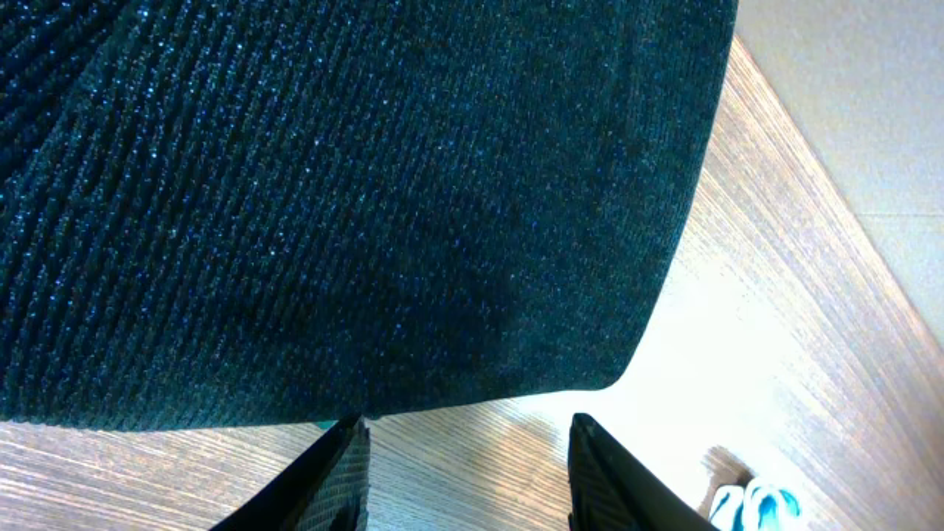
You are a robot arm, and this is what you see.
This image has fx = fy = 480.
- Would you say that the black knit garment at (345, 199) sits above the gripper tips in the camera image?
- yes
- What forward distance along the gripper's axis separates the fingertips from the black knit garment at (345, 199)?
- about 2.9 cm
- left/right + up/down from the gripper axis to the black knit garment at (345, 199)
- 2.7 cm left, 4.0 cm up
